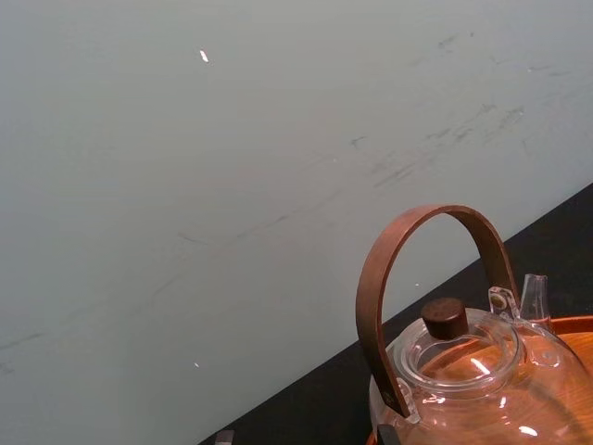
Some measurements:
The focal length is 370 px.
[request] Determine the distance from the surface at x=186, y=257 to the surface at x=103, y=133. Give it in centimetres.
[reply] About 14 centimetres
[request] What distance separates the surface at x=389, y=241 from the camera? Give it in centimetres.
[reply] About 20 centimetres
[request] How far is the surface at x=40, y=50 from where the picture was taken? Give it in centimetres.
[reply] About 32 centimetres
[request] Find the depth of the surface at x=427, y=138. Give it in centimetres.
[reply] About 44 centimetres
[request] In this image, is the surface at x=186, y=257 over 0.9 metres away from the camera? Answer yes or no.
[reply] No
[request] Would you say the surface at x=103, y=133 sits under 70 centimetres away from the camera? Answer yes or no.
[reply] Yes
